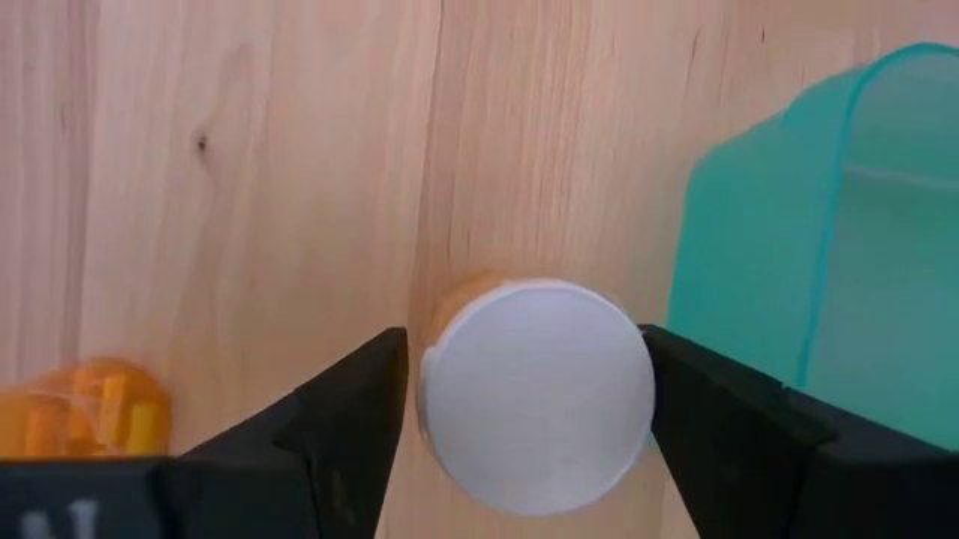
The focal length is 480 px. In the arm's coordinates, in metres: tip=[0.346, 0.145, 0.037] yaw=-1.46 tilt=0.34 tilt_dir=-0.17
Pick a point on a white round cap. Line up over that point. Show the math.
White round cap: at (538, 393)
Spot straight below the gripper: (526, 352)
Offset right in the picture: about -0.001 m
Offset up in the picture: about -0.003 m
Picture right, in the arm's axes = (cos(yaw), sin(yaw)) = (cos(-1.46), sin(-1.46)) = (0.111, -0.994)
Picture up, in the arm's axes = (-sin(yaw), cos(yaw)) = (0.994, 0.111)
Move = offset right * picture right + offset up * picture up = -0.001 * (0.111, -0.994) + (-0.003) * (0.994, 0.111) = (-0.003, 0.001) m
Goal = tip + move = (0.346, 0.145) + (-0.003, 0.001) = (0.343, 0.146) m
Distance to move = sqrt((-0.003)^2 + 0.001^2) = 0.003 m
Lined up to begin with (within 0.02 m)? 0.003 < 0.02, so yes
